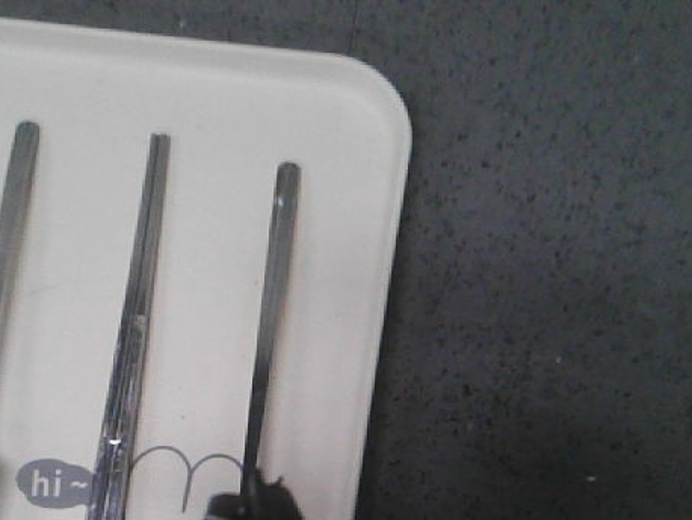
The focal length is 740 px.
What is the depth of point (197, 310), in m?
0.292
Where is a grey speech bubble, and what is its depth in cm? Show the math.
Position in the image: (52, 482)
Edge pixels: (17, 482), (89, 482)
Apparent size = 89 - 17 = 72 px
True size ≈ 2.8 cm
Distance from the camera = focal length × true size / apparent size = 740 × 2.8 / 72 = 28.8 cm
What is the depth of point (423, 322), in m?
0.283
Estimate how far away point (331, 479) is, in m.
0.275
